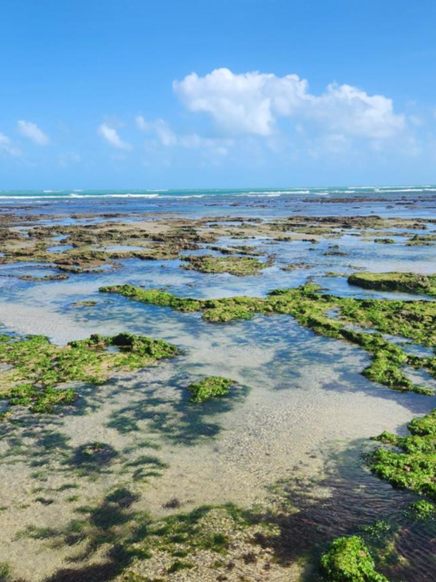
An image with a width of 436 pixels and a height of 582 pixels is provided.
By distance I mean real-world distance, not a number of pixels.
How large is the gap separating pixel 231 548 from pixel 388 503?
2310 millimetres

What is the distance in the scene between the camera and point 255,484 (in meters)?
7.18

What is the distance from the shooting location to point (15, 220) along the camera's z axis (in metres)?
55.1

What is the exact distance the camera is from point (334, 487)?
282 inches

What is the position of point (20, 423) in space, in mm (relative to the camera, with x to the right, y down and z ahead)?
(-3629, 2444, 8898)

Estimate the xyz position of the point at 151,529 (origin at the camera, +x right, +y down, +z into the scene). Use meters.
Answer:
(-0.85, 3.01, 6.19)

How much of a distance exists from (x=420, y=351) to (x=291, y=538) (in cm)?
839

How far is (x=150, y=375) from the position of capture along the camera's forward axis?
1128cm

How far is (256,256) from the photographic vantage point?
29546mm

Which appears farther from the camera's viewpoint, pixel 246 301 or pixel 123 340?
pixel 246 301

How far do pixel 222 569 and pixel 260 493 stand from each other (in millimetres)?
1556

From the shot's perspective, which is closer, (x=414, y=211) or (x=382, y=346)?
(x=382, y=346)

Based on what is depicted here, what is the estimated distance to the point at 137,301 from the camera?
18.5 metres

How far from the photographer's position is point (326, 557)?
5.66 meters

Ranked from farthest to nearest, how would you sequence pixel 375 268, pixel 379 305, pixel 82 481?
pixel 375 268, pixel 379 305, pixel 82 481

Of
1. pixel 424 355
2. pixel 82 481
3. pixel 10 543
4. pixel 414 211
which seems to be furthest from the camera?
pixel 414 211

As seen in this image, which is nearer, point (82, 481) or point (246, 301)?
point (82, 481)

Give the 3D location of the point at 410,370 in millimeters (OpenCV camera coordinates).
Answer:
(4359, 1827, 11847)

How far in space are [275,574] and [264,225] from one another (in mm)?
45596

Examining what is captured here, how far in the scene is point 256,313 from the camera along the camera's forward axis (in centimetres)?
1670

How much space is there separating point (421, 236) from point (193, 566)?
123 ft

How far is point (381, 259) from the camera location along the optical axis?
28.9 m

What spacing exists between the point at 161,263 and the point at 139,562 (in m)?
22.6
